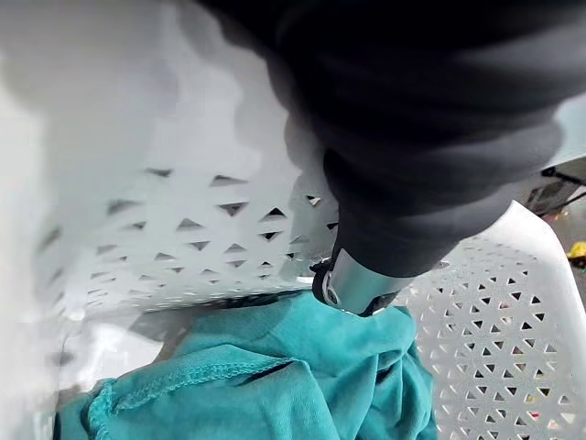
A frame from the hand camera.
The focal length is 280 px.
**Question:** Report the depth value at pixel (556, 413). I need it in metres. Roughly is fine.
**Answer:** 0.15 metres

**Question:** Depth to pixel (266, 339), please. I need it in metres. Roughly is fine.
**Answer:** 0.14 metres

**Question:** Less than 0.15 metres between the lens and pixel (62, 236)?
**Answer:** Yes

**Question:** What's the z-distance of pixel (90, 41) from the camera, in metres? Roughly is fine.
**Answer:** 0.04 metres

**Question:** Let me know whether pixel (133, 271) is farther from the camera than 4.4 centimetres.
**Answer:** Yes

